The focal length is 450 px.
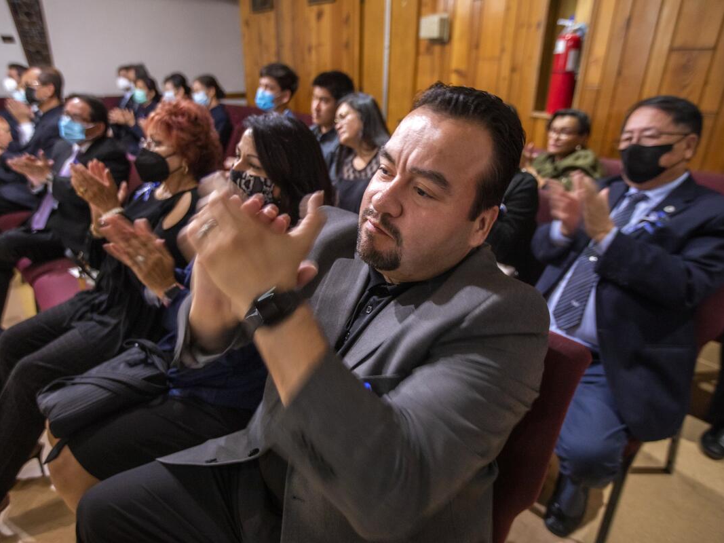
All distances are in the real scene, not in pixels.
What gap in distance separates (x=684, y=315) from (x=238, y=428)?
1345 millimetres

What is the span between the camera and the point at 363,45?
172 inches

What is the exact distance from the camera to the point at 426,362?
73 cm

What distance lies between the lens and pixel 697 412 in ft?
6.88

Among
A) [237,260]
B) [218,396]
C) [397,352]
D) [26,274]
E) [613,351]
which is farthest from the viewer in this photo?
[26,274]

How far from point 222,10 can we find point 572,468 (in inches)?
377

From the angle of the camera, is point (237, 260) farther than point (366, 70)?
No

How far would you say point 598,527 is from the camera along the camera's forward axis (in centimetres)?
157

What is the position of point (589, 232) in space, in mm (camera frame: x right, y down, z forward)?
(705, -121, 1405)

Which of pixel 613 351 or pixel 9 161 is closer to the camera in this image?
pixel 613 351

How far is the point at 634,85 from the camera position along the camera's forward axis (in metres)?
2.69

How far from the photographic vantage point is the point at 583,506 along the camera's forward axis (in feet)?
4.99

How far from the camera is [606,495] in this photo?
1709mm

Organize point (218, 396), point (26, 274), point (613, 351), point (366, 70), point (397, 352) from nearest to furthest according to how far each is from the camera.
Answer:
point (397, 352)
point (218, 396)
point (613, 351)
point (26, 274)
point (366, 70)

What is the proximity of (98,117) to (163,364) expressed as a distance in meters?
1.84

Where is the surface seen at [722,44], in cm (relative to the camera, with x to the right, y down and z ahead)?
(184, -116, 234)

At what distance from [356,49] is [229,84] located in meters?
5.43

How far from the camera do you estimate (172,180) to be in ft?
6.00

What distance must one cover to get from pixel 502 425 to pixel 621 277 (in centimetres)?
92

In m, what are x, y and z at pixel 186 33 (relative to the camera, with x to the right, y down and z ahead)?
(-3.24, -4.38, 8.17)

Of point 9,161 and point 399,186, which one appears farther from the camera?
point 9,161

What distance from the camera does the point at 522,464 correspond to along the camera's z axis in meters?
0.93

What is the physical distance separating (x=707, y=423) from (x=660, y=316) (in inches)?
41.6
